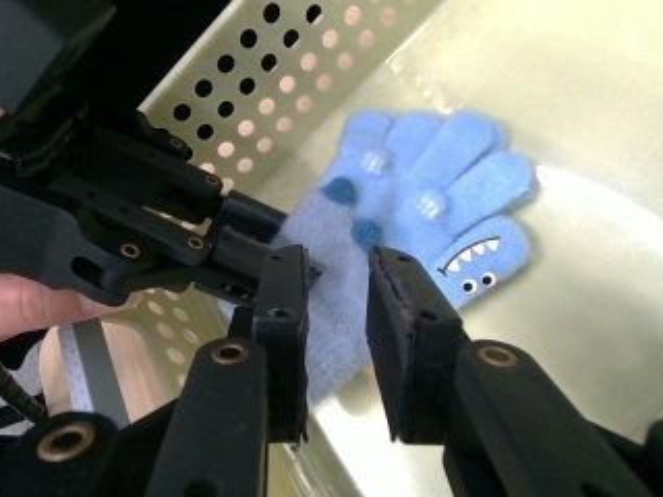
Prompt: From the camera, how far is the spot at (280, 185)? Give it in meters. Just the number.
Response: 0.254

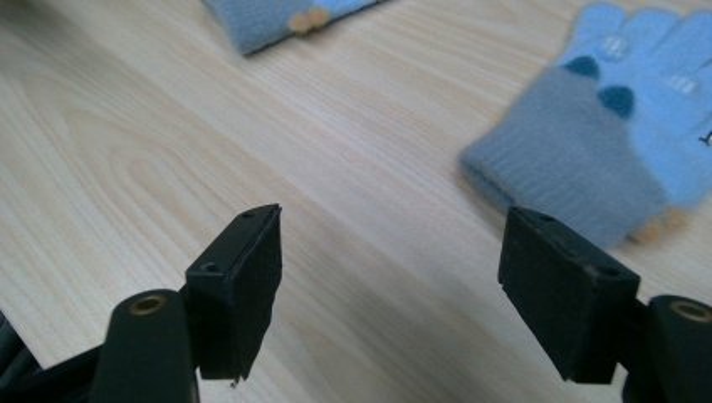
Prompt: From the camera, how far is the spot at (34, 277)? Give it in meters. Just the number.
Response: 0.141

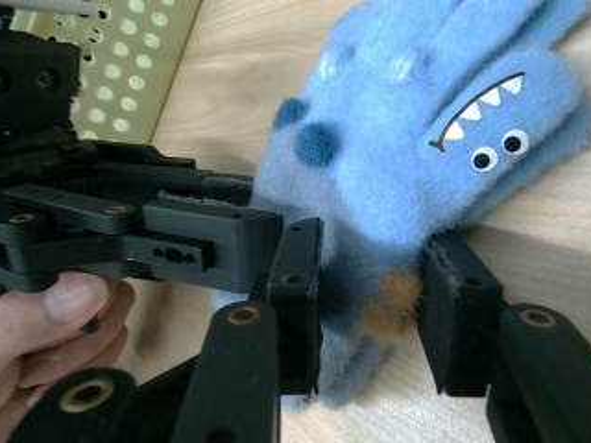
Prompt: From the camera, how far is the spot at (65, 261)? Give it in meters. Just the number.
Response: 0.116

